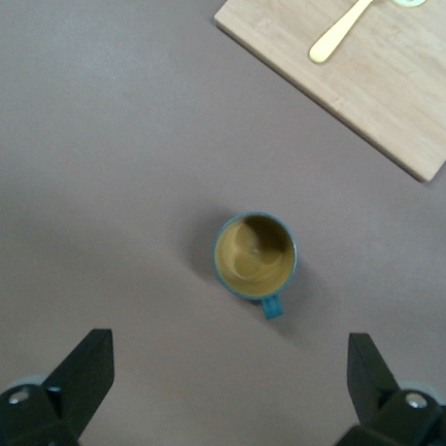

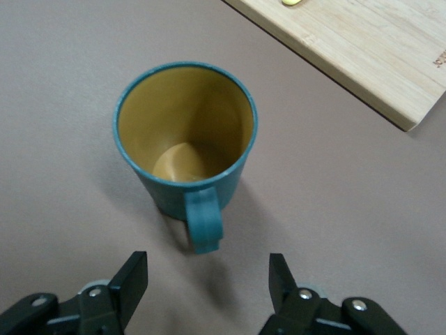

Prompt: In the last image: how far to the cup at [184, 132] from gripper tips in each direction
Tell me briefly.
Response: Roughly 0.025 m left, 0.088 m up and 0.082 m forward.

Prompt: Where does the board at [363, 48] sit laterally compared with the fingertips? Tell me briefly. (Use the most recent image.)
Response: Around 0.166 m right.

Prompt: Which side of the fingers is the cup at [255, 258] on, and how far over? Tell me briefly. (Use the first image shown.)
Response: Probably 0.008 m right.

